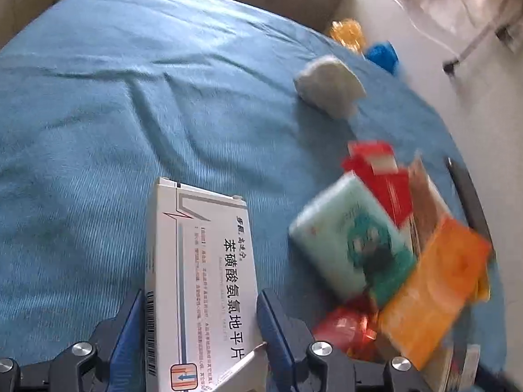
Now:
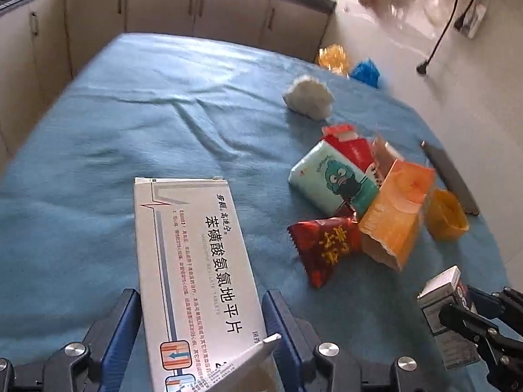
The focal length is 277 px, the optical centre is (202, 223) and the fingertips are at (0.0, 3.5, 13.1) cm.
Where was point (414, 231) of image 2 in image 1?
[444, 334]
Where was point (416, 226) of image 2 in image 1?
[451, 325]
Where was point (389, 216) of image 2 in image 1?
[421, 311]
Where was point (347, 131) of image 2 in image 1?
[382, 154]
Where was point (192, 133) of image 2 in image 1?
[144, 135]
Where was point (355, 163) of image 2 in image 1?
[390, 215]
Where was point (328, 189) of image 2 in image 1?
[347, 262]
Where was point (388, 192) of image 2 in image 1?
[427, 272]
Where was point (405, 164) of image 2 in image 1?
[454, 227]
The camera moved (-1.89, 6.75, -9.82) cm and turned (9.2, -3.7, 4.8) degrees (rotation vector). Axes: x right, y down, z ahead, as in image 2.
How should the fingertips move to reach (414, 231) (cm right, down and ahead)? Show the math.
Same point in image 1: (444, 334)
Lens distortion: too large to triangulate
Estimated depth ~ 19.1 cm
Right of the camera ~ 18.6 cm
Down from the camera ~ 0.7 cm
From the fingertips = (right, down, depth) - fingertips = (18.6, 0.7, 19.1) - (0.0, 3.5, 13.1) = (18.6, -2.8, 6.0) cm
Between the fingers? no
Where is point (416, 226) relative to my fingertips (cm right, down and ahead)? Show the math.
Same point in image 1: (451, 325)
Lens distortion: too large to triangulate
Estimated depth ~ 19.2 cm
Right of the camera ~ 19.1 cm
Down from the camera ~ 0.3 cm
From the fingertips = (right, down, depth) - fingertips = (19.1, 0.3, 19.2) - (0.0, 3.5, 13.1) = (19.1, -3.2, 6.1) cm
Between the fingers? no
